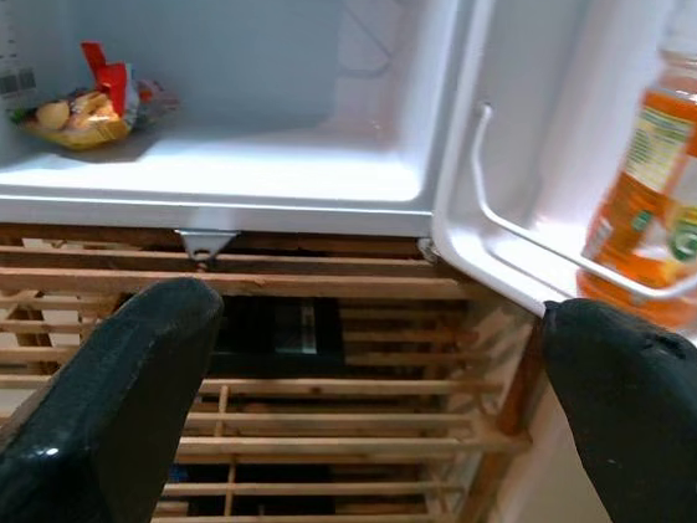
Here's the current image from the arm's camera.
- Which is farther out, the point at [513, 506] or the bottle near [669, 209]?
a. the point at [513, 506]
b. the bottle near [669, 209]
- a.
